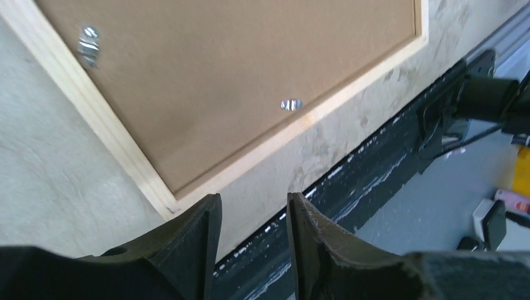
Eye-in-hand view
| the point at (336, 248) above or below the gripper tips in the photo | below |
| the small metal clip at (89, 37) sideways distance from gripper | left by 9 cm |
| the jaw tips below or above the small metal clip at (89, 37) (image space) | below |
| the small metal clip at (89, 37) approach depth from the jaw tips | 7 cm |
